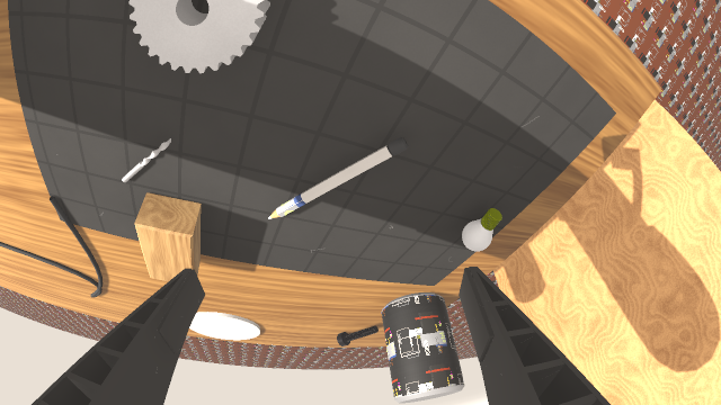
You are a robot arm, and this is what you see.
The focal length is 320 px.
### gap between jaw tips and the bulb?
~143 mm

### gap between jaw tips and the bolt?
~314 mm

### gap between jaw tips and the coaster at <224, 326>?
~307 mm

### gap between jaw tips and the drill bit?
~127 mm

### gap between jaw tips and the gear?
~105 mm

### gap between jaw tips and the pencil?
~76 mm

### If you want to line up with the block, is it a left or a right move?
left

### How far left/right must the TCP travel to sit in line with the spot at <322, 314>?
30 mm to the left

